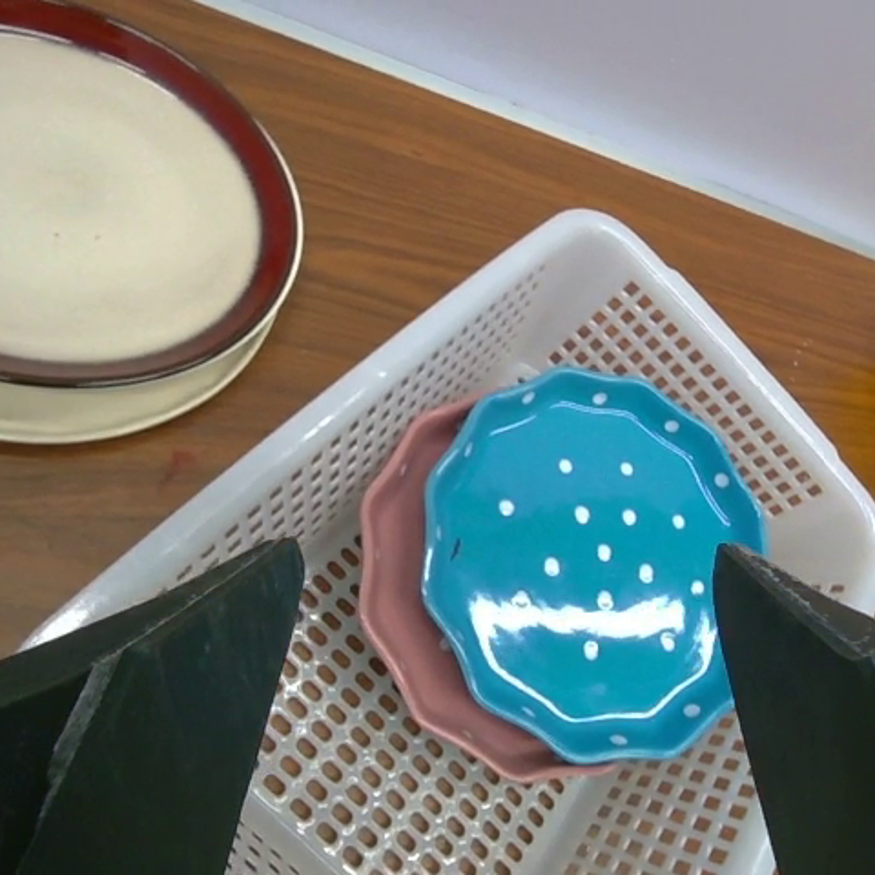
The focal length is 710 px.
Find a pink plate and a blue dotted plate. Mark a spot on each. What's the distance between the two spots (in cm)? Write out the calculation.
Pink plate: at (405, 637), depth ≈ 31.5 cm
Blue dotted plate: at (582, 500), depth ≈ 37.1 cm
Gap across the image ≈ 9.9 cm
Depth gap = 37.1 - 31.5 = 5.6 cm
Straight-line distance = sqrt(gap across the image^2 + depth gap^2) = sqrt(9.9^2 + 5.6^2) = 11.4 cm
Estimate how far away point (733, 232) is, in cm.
60.1
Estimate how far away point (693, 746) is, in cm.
35.3
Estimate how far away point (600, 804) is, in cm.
35.6
